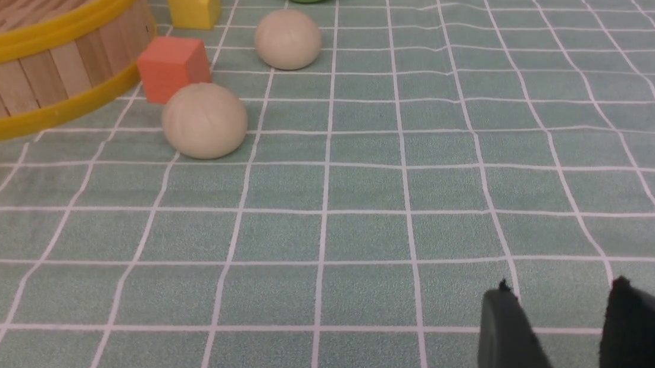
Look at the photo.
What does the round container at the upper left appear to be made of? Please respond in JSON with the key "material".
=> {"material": "wood"}
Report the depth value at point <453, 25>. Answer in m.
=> 0.473 m
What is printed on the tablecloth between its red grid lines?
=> The grid lines are white, not red, and the spaces between them are plain.
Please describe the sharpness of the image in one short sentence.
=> The image is somewhat soft and lacks fine detail.
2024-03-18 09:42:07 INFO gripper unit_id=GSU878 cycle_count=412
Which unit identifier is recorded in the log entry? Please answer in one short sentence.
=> The recorded unit identifier is GSU878.
